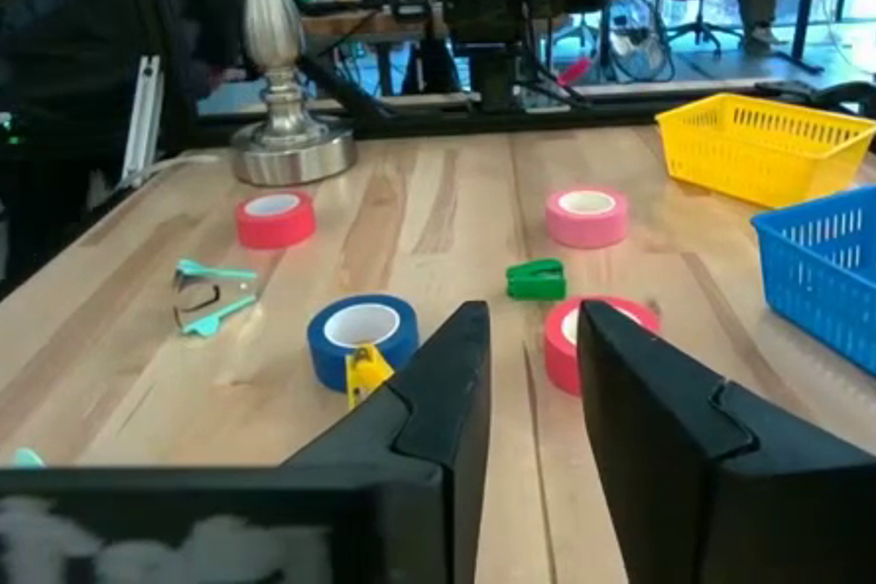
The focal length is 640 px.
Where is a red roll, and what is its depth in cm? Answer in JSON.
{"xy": [274, 217], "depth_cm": 49.4}
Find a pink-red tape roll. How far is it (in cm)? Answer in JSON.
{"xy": [589, 209], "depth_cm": 49.2}
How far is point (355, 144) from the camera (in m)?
0.665
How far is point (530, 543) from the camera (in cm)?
25.5
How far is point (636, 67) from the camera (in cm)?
392.3
